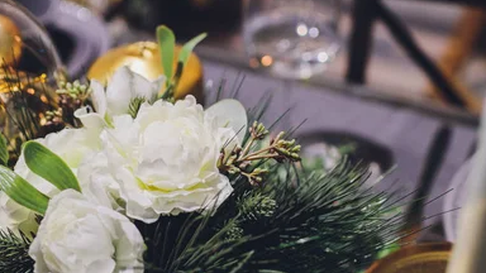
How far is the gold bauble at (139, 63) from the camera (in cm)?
58.7
